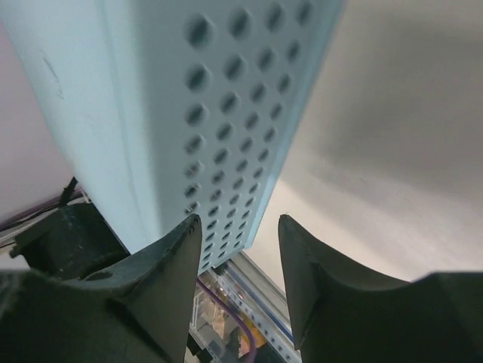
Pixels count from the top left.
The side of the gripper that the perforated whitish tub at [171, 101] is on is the left.
